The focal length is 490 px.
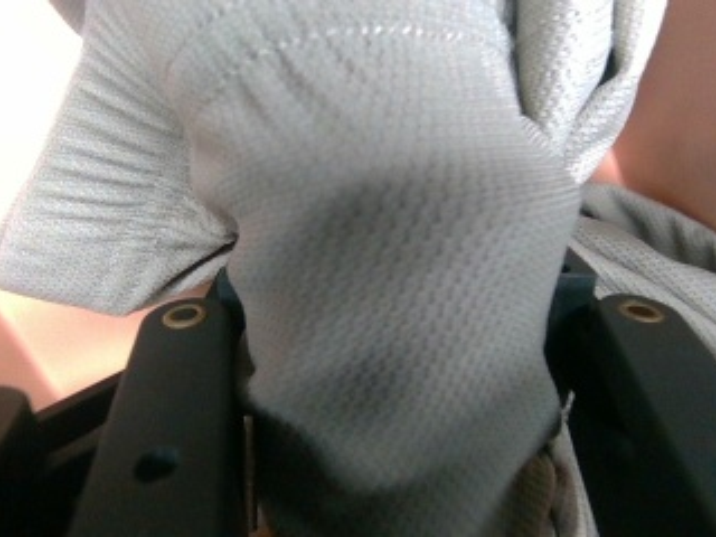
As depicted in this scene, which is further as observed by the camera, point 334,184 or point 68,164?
point 68,164

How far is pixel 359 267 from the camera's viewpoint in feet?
0.21

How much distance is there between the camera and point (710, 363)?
6.4 centimetres

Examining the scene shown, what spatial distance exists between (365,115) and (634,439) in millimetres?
54

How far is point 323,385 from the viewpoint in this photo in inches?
2.57

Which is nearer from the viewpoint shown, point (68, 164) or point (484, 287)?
point (484, 287)

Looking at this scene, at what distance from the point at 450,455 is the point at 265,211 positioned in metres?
0.04

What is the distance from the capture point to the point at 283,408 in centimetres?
6.7

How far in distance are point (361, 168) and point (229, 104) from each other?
0.079ft

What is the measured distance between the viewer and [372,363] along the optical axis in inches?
2.54

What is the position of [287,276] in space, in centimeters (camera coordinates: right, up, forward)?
(-1.0, -0.1, 6.8)

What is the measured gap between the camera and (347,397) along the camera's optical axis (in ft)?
0.21

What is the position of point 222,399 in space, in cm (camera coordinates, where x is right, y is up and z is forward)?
(-1.7, -1.6, 6.1)

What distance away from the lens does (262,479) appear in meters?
0.07

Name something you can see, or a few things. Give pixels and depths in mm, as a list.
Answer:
- cloth (392, 224): 63 mm

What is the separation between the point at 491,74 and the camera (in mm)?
74

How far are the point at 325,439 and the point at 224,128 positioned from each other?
1.87 inches
